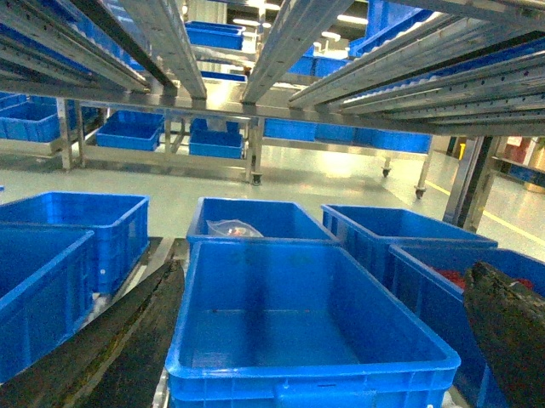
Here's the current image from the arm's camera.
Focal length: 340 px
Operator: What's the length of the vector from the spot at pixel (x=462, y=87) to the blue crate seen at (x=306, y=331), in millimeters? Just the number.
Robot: 548
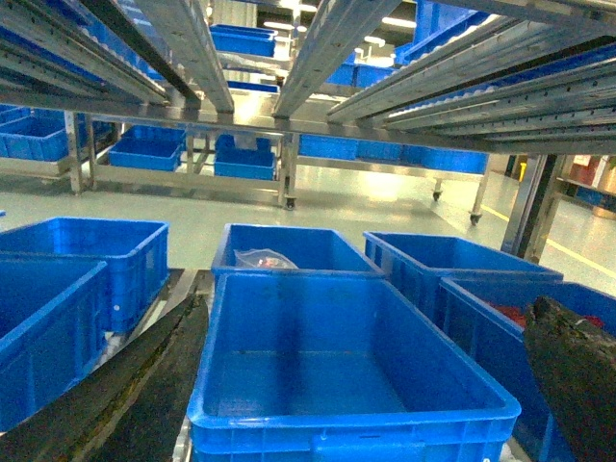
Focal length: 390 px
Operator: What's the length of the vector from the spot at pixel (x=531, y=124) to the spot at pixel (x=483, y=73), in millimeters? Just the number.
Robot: 402
